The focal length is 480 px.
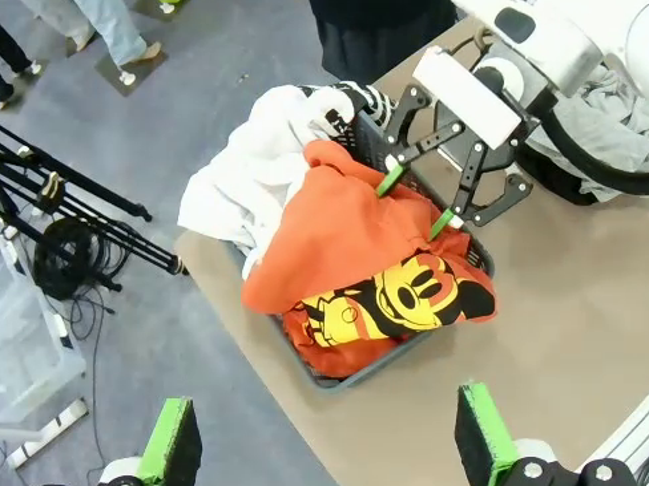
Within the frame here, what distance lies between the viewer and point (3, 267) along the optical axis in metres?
1.824

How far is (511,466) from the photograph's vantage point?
9.6 cm

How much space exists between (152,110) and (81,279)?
79.5cm

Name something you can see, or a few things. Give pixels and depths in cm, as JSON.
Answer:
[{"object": "white shirt", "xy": [248, 182], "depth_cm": 55.0}, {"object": "orange shirt", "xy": [353, 248], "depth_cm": 41.9}]

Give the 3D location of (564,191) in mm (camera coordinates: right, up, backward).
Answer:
(317, 68, -580)

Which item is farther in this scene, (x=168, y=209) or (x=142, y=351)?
(x=168, y=209)

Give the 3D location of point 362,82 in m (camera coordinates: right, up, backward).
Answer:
(0.086, 0.363, -1.046)

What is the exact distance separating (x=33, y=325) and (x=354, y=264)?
1.780 metres

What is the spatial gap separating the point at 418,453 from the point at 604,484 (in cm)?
49.4

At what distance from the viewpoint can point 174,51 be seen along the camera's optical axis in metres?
2.083

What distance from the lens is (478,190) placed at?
62.4cm

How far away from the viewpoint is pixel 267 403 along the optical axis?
1460mm

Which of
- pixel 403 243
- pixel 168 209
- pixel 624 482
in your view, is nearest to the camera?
pixel 624 482

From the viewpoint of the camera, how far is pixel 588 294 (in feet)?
1.794

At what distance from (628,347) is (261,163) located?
51.2 centimetres

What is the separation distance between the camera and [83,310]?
1717 mm

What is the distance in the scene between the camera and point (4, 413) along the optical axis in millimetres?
1499

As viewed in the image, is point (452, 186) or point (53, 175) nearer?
point (452, 186)
